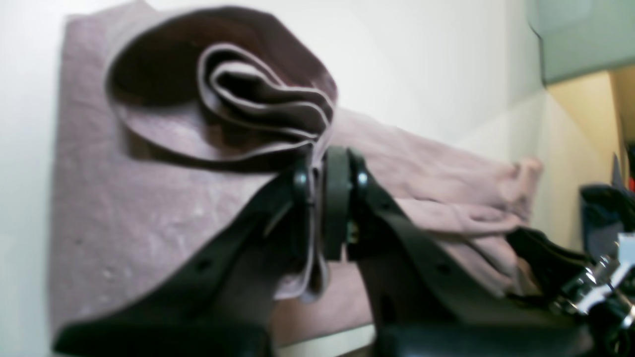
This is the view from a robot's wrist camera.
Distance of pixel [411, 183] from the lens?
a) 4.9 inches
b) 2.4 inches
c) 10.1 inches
c)
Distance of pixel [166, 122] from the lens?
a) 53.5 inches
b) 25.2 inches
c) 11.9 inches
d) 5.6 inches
d)
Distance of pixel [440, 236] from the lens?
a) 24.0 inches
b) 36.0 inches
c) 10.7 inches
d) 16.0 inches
c)
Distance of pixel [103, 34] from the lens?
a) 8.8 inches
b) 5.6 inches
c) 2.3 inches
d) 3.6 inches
b)
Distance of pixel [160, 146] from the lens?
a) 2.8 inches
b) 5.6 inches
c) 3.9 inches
b)
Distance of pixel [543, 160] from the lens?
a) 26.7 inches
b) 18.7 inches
b)
